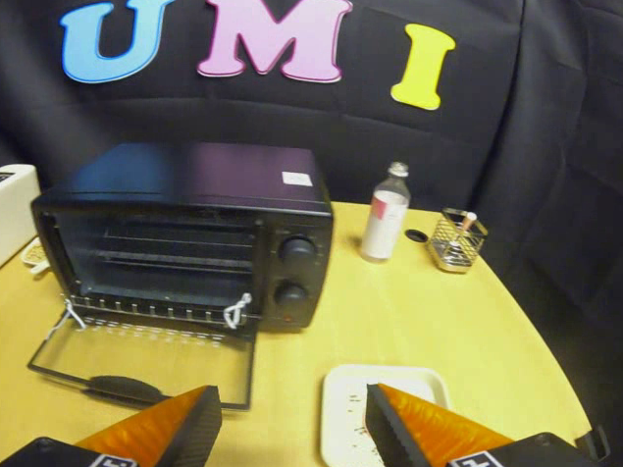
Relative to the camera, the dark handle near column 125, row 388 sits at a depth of 24 cm.
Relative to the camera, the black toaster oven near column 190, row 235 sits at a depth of 48 cm.
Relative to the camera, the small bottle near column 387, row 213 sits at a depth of 54 cm.
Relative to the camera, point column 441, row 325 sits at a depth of 44 cm.
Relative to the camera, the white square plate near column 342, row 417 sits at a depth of 28 cm.
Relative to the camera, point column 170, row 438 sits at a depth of 8 cm.
